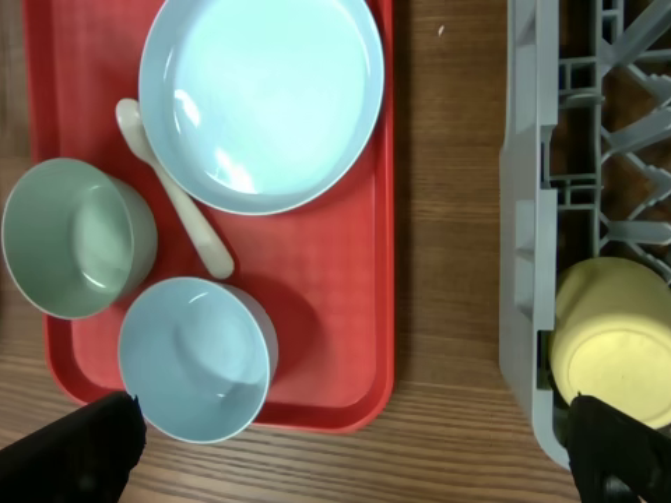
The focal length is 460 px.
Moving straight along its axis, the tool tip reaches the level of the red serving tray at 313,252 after 23.5 cm.
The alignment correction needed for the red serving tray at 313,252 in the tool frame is 2.9 cm left and 7.0 cm down.
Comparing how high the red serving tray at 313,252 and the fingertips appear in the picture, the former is higher.
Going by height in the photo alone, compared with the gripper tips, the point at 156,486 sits lower.
